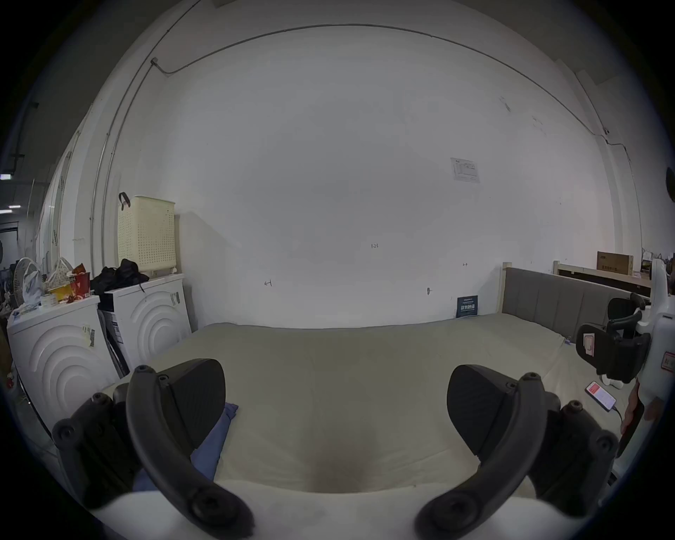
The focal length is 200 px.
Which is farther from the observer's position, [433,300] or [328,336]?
[433,300]

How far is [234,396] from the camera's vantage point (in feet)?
1.66

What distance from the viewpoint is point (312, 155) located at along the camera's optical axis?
1061 millimetres

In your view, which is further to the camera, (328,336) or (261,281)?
(261,281)

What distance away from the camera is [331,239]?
1120 mm

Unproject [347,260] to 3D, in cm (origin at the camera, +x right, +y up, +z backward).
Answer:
(5.1, 6.0, -113.2)

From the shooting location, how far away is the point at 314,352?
32.99 inches

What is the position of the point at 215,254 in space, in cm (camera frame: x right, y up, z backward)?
(-80.1, 11.0, -114.2)

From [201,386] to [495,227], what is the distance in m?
1.59

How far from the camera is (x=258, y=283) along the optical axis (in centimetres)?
115.7

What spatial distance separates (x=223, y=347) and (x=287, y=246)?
0.66 metres

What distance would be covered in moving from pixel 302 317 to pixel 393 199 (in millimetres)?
879

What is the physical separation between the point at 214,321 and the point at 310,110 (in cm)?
155.9

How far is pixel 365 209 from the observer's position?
109.8cm

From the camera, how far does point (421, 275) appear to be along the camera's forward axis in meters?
1.14

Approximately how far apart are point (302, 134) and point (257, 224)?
24.83 inches

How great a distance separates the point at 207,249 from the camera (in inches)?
44.90

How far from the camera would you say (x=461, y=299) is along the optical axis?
1148mm

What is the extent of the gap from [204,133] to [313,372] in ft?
5.57

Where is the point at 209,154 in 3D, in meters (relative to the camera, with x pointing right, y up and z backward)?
(-0.905, 0.820, -1.054)
